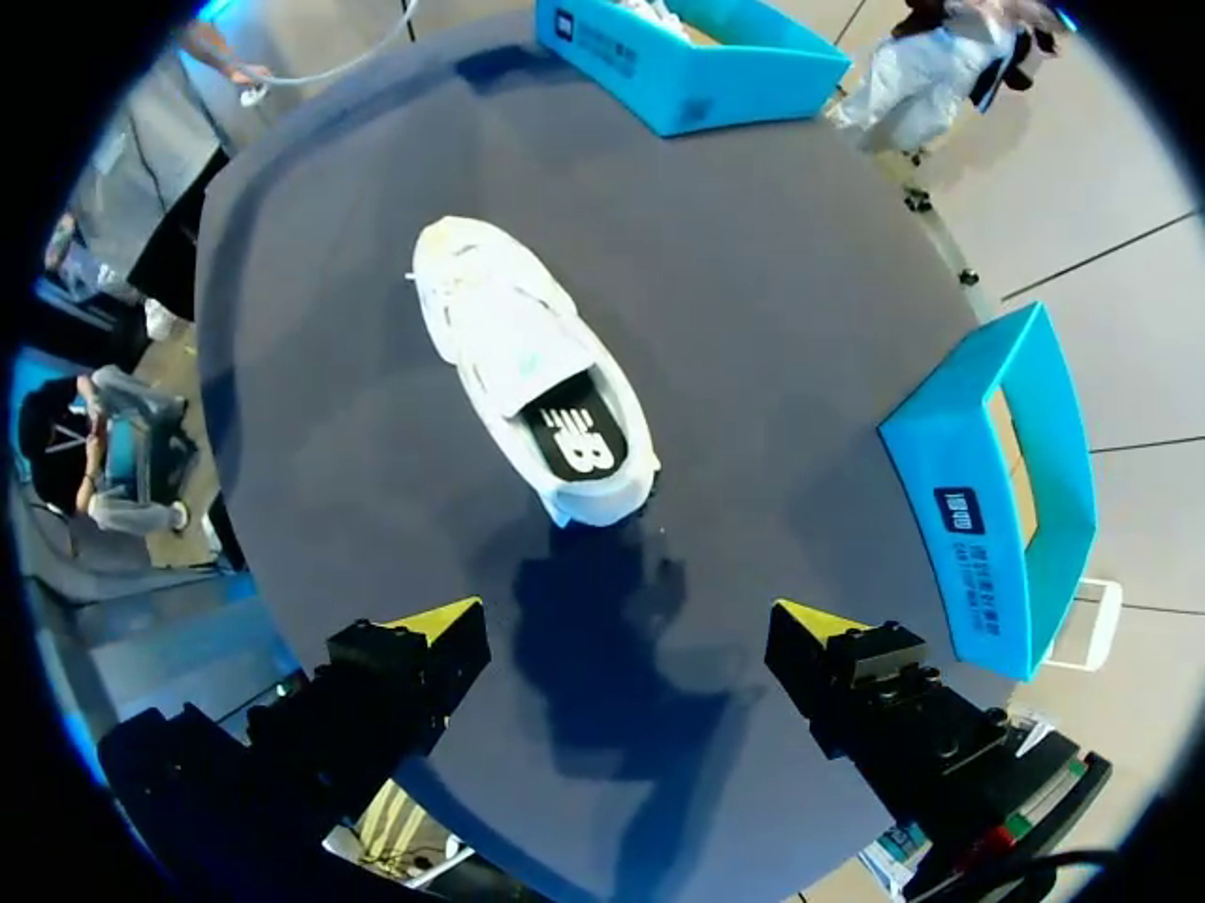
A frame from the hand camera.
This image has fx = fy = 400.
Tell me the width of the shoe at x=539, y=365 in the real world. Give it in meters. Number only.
0.088
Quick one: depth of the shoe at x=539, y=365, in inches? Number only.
8.7
